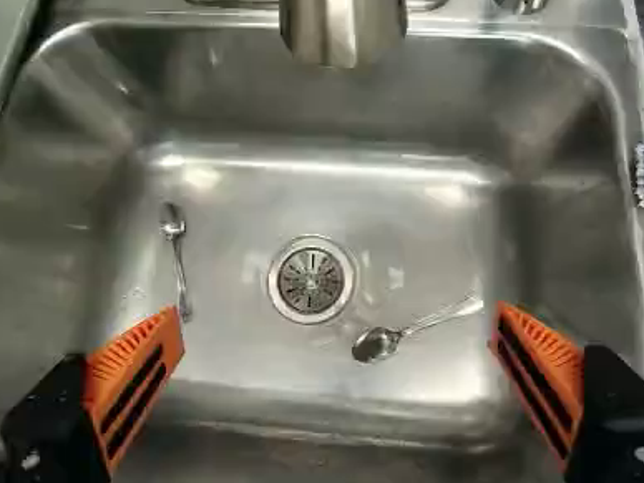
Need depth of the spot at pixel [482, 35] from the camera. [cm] Around 34.8 cm
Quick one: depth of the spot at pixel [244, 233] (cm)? Around 53.1 cm
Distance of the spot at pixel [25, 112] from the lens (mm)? Around 380 mm
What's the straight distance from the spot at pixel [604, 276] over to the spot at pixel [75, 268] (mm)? Around 520 mm
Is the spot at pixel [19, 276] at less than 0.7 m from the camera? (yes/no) Yes
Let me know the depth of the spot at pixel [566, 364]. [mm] Around 132 mm
